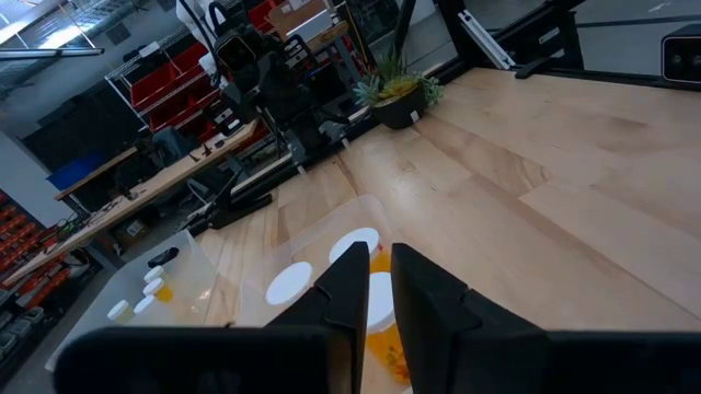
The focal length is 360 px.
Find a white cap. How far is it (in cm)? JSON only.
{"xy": [290, 284], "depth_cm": 28.9}
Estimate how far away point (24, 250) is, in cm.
345.8
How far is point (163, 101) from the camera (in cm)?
346.3
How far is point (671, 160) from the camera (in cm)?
28.5
